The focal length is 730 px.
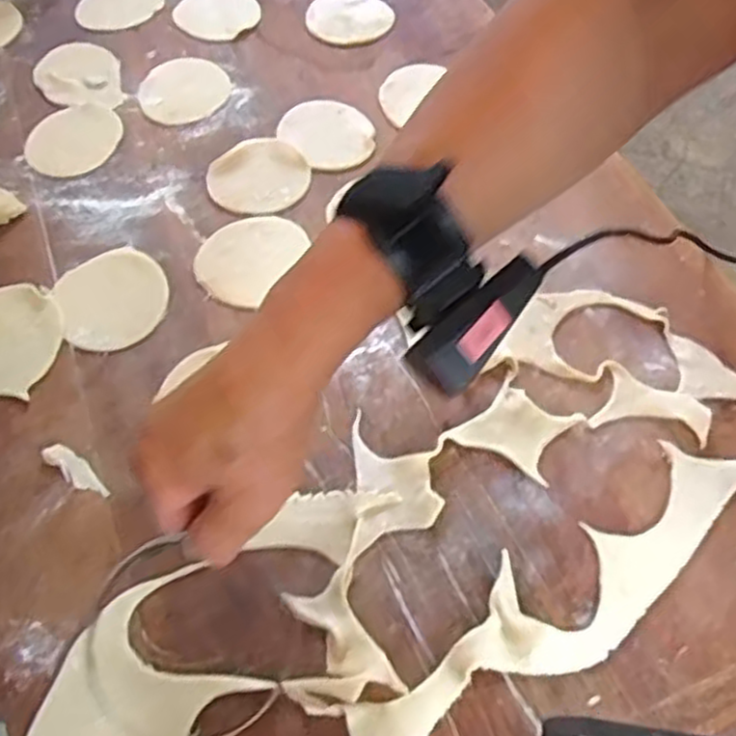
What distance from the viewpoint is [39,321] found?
1.600ft

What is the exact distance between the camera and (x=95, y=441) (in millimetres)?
452

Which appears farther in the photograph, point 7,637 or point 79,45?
point 79,45

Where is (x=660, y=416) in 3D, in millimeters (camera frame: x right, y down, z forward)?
(182, 27, 480)

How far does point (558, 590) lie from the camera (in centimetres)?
42.9

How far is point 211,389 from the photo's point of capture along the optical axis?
0.293 metres

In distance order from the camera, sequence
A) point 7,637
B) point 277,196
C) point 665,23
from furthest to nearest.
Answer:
point 277,196
point 7,637
point 665,23

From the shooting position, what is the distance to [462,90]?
0.979 feet

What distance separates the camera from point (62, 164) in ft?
1.845

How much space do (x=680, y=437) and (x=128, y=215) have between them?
0.414 meters

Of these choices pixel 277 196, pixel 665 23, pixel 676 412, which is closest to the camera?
pixel 665 23

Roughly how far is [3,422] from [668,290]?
1.515 ft

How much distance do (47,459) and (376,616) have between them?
0.717 ft

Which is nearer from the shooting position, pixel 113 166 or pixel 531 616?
pixel 531 616

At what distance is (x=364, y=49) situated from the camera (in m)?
0.646

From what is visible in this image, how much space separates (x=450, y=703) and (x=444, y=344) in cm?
19.7

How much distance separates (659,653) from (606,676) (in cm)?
3.2

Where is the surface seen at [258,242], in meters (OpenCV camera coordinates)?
(-0.083, -0.096, 0.528)

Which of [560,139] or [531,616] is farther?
[531,616]

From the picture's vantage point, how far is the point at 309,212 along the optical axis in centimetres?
54.8

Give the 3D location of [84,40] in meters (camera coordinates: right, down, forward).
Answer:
(-0.270, -0.313, 0.642)

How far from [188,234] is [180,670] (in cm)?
30.0

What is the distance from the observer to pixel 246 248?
525 millimetres
